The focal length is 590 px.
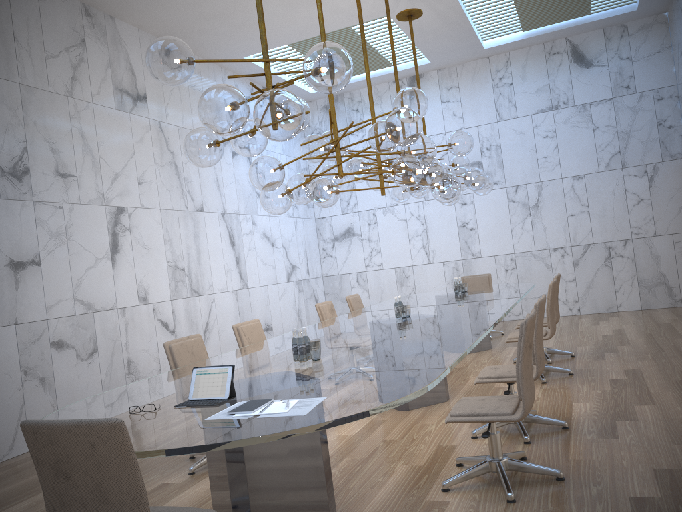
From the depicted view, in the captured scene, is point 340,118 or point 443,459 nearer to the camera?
point 443,459

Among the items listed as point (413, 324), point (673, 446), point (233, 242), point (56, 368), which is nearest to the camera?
point (673, 446)

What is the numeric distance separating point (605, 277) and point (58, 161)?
29.2 ft

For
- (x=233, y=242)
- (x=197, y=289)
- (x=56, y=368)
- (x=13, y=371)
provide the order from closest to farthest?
(x=13, y=371) < (x=56, y=368) < (x=197, y=289) < (x=233, y=242)

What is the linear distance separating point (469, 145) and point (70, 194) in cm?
447

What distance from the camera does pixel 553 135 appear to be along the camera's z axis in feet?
35.4

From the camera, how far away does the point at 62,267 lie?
644 centimetres

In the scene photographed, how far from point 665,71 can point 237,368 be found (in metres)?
9.59

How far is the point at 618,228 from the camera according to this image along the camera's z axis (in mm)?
10421

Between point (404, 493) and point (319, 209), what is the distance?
370 inches

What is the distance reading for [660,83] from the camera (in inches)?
398

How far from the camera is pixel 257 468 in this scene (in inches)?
116

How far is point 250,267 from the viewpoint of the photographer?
9.99m

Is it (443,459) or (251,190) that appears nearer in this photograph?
(443,459)

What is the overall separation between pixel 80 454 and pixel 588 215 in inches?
400

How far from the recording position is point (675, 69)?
1001 centimetres

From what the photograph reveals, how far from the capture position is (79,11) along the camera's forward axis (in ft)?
23.4

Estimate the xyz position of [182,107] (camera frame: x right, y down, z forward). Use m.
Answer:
(-2.36, -2.22, 8.81)

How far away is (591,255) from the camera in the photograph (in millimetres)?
10600

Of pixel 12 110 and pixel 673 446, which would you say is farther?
pixel 12 110

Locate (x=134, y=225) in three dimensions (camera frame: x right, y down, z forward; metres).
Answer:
(-2.64, -0.40, 7.55)

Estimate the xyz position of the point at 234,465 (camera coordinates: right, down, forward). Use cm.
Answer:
(-53, 104, 293)

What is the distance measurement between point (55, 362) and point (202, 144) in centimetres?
353
